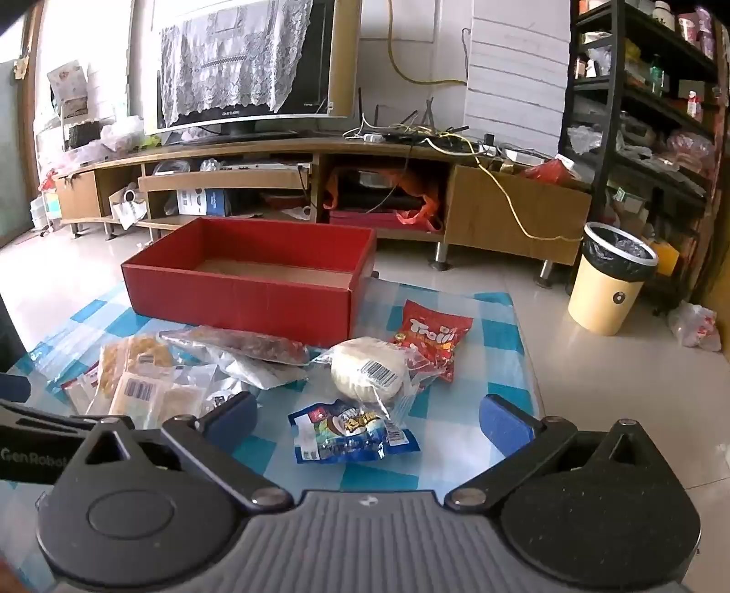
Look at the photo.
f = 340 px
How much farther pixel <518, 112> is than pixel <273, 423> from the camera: 0.763m.
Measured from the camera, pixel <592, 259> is 0.813m away.
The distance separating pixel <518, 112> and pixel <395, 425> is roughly 1.277m.
